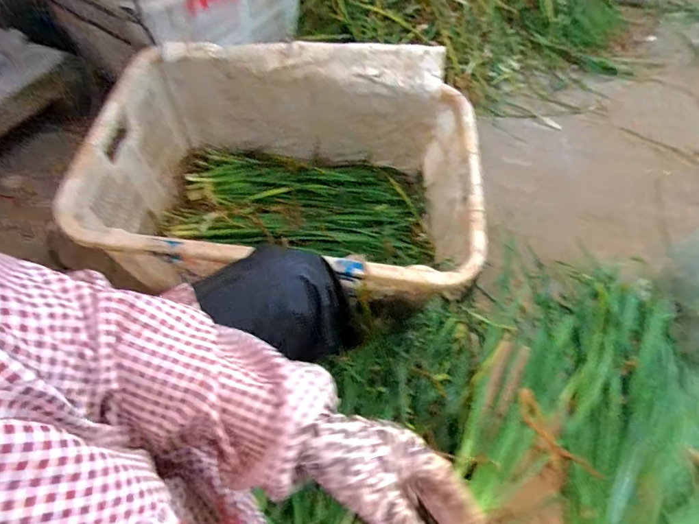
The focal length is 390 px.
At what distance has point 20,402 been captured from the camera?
7.79 inches

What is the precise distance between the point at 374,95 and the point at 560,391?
65.5 cm

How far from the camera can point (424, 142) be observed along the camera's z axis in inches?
36.62

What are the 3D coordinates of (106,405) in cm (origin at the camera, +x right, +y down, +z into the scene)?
(-17.8, 10.5, 28.6)

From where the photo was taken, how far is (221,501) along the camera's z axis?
1.192ft

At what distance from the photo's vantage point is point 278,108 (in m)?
0.88

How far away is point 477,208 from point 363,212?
296 millimetres

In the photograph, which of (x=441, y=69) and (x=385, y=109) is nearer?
(x=441, y=69)

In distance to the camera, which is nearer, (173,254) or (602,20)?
(173,254)

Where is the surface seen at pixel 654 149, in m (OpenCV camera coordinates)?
(1.025, -0.377, 1.308)

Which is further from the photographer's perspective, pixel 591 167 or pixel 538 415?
pixel 591 167

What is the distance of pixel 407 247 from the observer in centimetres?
82.6

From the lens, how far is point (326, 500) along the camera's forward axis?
0.52 m

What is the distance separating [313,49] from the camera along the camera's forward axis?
2.549 ft

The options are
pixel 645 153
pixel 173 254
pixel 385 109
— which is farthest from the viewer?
pixel 645 153

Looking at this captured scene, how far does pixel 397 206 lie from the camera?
91.5 centimetres

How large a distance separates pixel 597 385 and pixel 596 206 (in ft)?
2.84

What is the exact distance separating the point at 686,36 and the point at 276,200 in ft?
6.14

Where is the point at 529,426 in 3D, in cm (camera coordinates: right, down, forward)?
(22.0, 20.1, 47.7)

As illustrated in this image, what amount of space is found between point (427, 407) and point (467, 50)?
3.937 feet

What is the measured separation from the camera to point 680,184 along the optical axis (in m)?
1.23

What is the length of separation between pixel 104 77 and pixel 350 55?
0.75m

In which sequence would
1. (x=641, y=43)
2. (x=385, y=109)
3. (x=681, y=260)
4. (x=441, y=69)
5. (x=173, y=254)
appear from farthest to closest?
(x=641, y=43), (x=385, y=109), (x=441, y=69), (x=681, y=260), (x=173, y=254)
